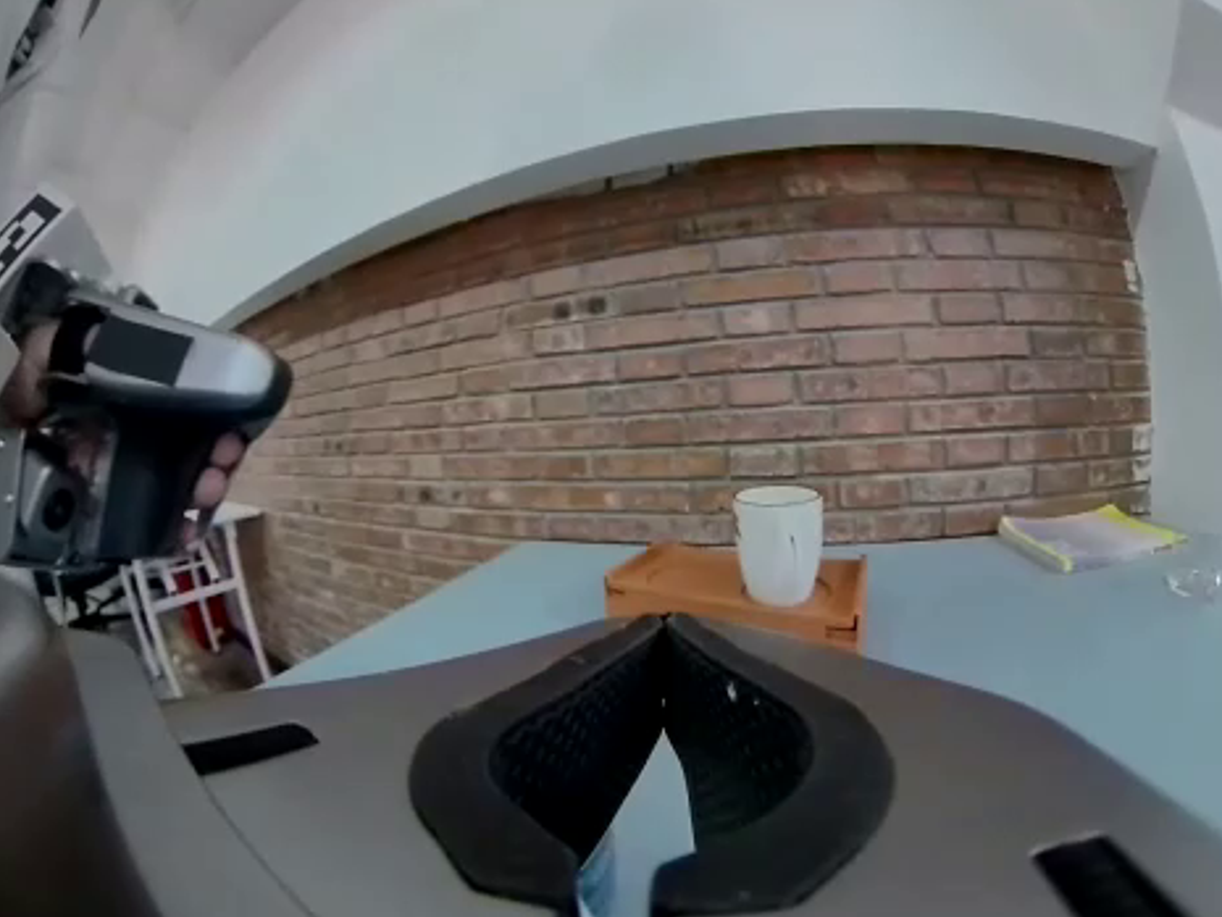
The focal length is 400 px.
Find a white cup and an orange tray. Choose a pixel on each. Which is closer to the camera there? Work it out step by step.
White cup: at (779, 518), depth: about 29.3 cm
Orange tray: at (674, 579), depth: about 37.6 cm
Compare the depths: 29.3 < 37.6
Closer to the camera: white cup
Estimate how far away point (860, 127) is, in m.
0.478
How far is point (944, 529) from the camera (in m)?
0.553
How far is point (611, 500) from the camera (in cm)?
70.1
